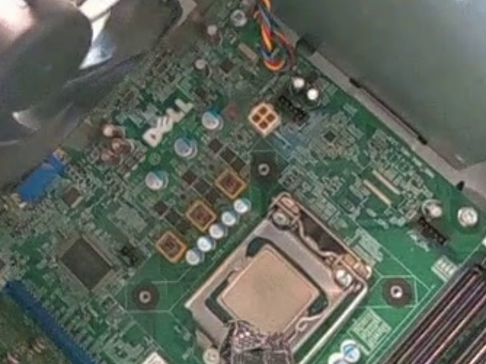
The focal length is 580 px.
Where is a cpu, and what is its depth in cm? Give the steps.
Pixel: (272, 284)
Endpoints: (240, 270), (298, 321)
Span in pixels = sqrt((298 - 240)^2 + (321 - 270)^2) = 77 px
True span ≈ 3.2 cm
Depth = focal length * true span / span in pixels = 580 * 3.2 / 77 = 24.1 cm
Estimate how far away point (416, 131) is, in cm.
26.0
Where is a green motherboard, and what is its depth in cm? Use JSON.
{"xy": [124, 210], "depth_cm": 26.1}
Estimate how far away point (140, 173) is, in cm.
26.3
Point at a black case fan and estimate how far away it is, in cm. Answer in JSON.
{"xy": [29, 22], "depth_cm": 15.4}
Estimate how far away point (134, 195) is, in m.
0.26
